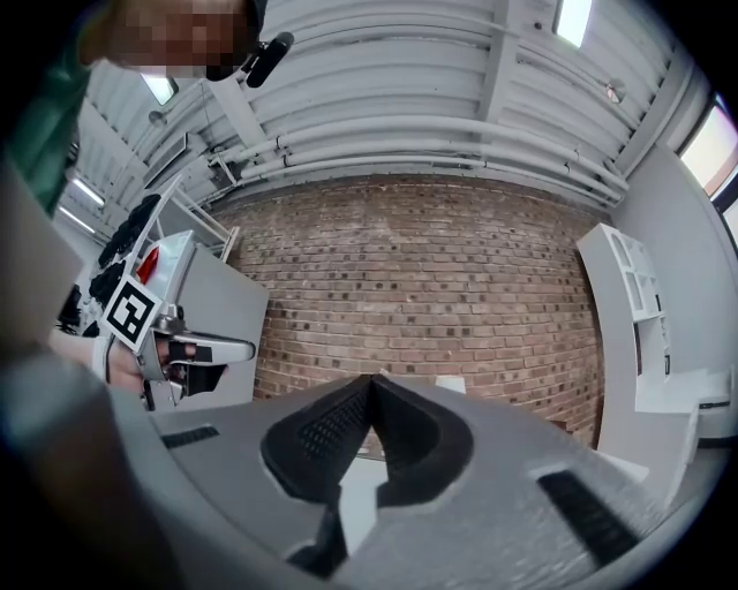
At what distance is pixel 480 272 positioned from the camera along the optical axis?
88.0 cm

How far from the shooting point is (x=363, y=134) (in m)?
0.969

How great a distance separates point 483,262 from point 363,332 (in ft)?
2.553

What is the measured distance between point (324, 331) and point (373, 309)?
27.8 cm

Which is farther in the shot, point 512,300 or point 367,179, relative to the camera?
point 367,179

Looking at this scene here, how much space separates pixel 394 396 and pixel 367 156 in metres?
1.439

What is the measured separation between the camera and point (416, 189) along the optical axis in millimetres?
1153

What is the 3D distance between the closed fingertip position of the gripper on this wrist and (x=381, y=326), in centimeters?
75.8

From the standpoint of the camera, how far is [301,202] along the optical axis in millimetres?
1254

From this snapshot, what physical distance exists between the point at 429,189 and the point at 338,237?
75.5 cm

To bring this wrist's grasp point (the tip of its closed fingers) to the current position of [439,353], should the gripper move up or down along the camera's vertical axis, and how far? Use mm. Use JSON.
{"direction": "down", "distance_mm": 252}

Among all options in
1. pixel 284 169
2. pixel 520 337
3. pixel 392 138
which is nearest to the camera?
pixel 520 337

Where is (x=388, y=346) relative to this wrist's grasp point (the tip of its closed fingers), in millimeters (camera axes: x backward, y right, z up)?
(-708, 81, -222)

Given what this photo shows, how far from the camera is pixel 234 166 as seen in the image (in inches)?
44.85

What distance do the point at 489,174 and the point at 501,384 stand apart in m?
1.524

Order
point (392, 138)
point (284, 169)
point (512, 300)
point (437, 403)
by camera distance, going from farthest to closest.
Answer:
point (284, 169), point (392, 138), point (512, 300), point (437, 403)

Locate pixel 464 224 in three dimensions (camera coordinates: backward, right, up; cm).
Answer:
(-100.2, 58.4, 41.7)

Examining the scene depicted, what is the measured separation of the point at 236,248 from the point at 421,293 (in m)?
1.429

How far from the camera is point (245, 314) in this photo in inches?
28.13

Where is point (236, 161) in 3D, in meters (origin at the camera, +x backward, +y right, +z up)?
(-1.040, -1.136, 1.069)

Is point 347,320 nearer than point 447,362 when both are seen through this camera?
No

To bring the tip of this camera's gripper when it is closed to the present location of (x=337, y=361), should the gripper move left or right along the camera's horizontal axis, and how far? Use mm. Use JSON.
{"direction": "left", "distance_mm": 167}

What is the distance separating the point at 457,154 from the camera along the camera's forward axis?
3.392 ft

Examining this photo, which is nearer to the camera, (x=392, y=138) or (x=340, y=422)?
(x=340, y=422)

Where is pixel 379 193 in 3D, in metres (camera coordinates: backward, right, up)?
(-1.179, 0.054, 0.705)

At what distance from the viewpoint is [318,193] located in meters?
1.266

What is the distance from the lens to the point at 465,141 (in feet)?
3.137
